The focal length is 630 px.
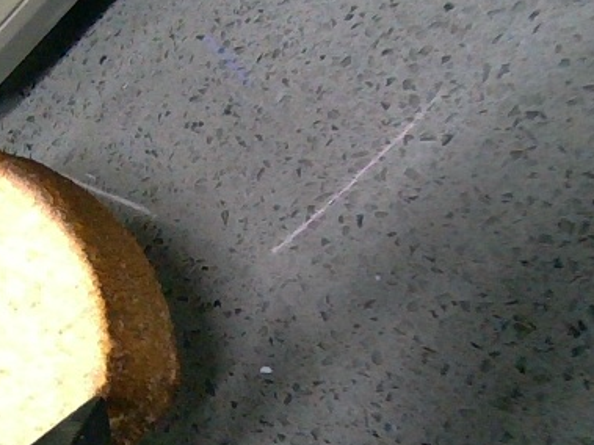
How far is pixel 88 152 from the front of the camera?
18.2cm

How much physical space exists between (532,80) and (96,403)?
0.104 meters

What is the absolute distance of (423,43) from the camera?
14.5 centimetres

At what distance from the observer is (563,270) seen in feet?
0.384

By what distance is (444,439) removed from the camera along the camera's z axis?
118 mm

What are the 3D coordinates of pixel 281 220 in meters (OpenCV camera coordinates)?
(-0.004, 0.000, 0.148)

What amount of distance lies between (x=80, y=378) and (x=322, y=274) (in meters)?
0.055

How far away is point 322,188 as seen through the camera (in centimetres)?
14.5

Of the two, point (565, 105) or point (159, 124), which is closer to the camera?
point (565, 105)

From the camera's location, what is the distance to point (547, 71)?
13.0 centimetres

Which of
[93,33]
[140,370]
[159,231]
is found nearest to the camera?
[140,370]

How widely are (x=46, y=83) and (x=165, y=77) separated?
4.7 cm

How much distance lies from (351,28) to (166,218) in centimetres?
6.6

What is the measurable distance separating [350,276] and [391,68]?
0.049 m

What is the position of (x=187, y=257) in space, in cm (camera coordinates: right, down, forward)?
(-2.8, 0.9, 15.7)

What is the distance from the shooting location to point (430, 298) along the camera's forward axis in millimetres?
127

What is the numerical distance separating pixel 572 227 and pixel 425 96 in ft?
0.143

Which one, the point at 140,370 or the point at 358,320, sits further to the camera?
the point at 358,320

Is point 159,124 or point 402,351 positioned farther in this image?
point 159,124

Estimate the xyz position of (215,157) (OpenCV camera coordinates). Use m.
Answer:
(-0.021, -0.016, 0.162)

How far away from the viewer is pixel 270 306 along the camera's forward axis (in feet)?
0.468

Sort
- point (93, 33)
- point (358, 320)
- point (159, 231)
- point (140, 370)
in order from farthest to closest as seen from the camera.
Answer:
1. point (93, 33)
2. point (159, 231)
3. point (358, 320)
4. point (140, 370)

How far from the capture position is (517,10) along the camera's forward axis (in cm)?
13.7
